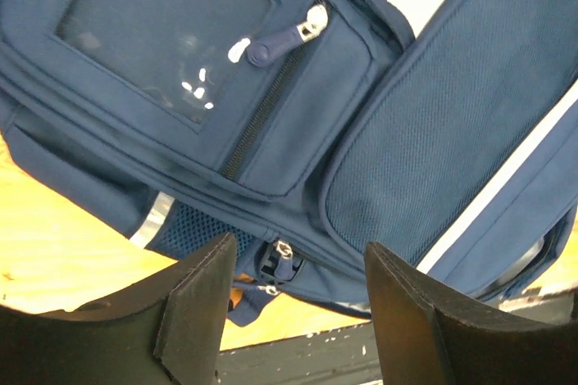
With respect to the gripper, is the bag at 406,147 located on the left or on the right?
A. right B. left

A

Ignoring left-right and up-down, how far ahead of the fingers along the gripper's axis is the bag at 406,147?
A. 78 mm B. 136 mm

A

